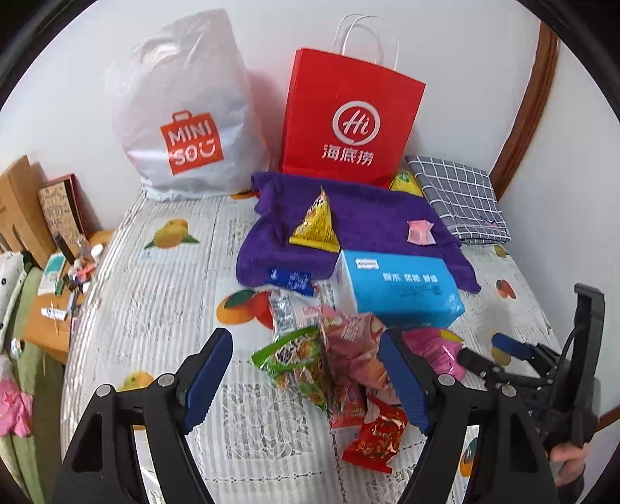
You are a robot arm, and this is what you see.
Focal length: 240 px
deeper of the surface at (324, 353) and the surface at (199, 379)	the surface at (324, 353)
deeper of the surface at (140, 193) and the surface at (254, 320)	the surface at (140, 193)
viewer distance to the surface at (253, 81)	0.342 metres
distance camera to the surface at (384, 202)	0.449 metres
